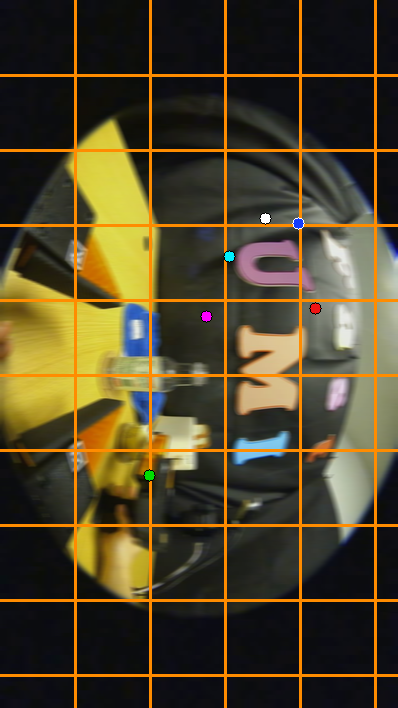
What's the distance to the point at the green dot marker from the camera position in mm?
191 mm
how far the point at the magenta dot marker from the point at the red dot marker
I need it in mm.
514 mm
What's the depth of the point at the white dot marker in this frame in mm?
512 mm
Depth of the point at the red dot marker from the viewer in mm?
546 mm
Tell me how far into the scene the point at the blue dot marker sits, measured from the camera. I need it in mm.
496 mm
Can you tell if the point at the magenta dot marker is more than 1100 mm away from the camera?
no
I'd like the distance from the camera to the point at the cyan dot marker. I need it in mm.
562 mm
